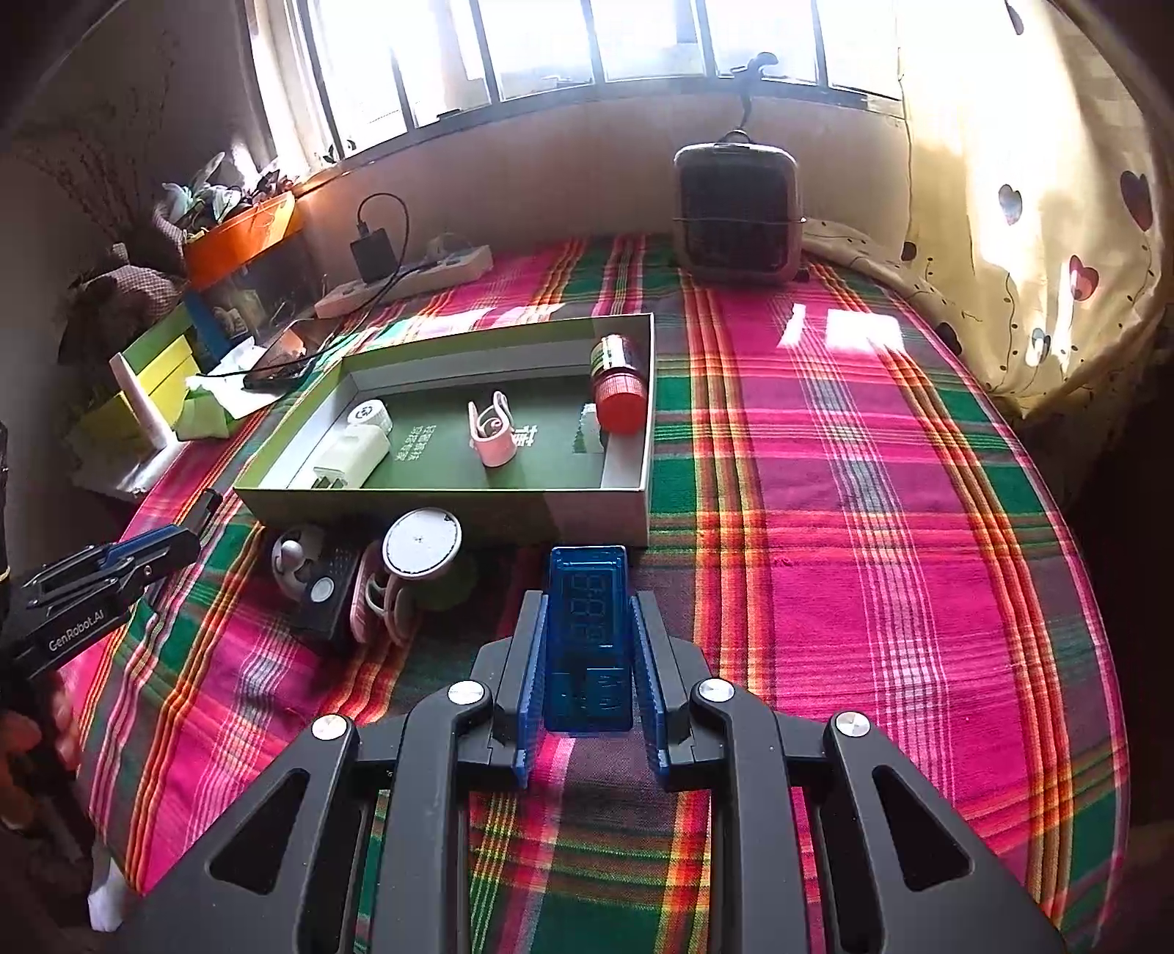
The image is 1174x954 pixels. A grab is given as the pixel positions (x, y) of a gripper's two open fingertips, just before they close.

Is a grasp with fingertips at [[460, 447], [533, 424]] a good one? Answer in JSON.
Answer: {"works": true}

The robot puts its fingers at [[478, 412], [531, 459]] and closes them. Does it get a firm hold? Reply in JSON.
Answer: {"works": true}

